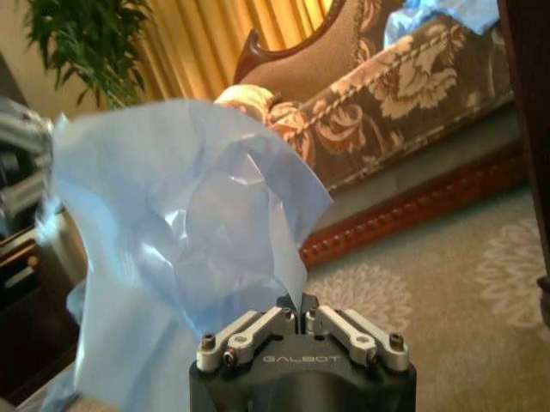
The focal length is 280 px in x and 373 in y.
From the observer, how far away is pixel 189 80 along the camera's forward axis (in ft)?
8.408

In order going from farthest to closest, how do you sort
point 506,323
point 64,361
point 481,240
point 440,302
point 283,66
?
point 64,361
point 283,66
point 481,240
point 440,302
point 506,323

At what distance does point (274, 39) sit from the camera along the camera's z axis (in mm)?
2314

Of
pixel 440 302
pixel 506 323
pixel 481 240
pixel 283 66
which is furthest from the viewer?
pixel 283 66

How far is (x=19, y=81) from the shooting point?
72.74 inches

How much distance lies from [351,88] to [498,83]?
34.0 centimetres

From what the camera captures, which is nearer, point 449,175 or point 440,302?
point 440,302

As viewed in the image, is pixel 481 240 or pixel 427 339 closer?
pixel 427 339

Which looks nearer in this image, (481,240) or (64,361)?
(481,240)

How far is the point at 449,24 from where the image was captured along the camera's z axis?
2.260ft

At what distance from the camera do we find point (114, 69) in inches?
73.81

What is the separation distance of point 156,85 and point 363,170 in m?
2.385

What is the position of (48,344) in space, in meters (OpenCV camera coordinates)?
(-1.559, 0.681, 1.891)

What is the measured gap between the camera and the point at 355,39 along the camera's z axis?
51.31 inches

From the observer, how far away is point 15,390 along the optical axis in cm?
172.4

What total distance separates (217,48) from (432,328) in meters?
2.382

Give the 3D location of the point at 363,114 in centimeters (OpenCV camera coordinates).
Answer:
(23.5, -19.8, 75.7)

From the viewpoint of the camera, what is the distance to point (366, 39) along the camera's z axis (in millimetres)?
1255

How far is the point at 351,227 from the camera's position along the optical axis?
905 mm

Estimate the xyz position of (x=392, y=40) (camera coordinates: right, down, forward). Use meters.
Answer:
(0.432, -0.482, 1.042)

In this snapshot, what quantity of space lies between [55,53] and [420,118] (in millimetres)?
2164

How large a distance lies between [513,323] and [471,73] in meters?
0.433

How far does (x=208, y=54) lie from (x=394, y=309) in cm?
230.9
